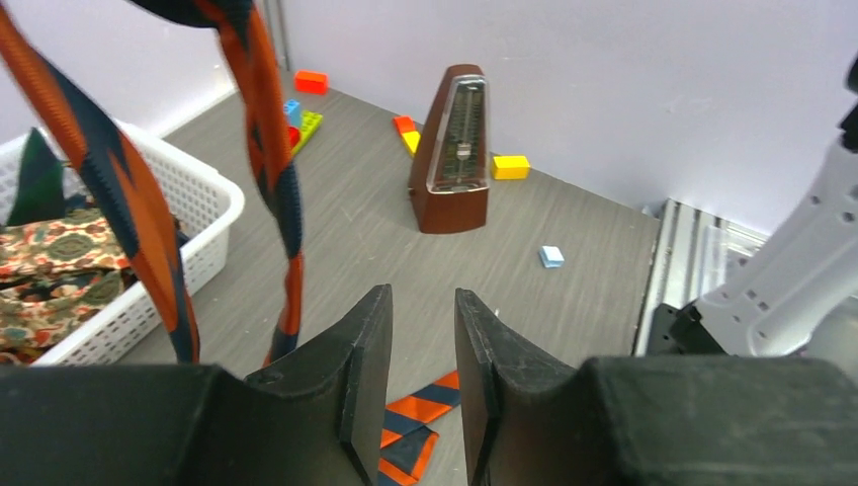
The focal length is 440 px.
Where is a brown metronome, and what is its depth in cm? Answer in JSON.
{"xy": [448, 182], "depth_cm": 53.8}
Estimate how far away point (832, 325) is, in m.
0.544
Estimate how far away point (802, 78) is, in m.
0.496
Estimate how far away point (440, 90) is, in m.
0.490
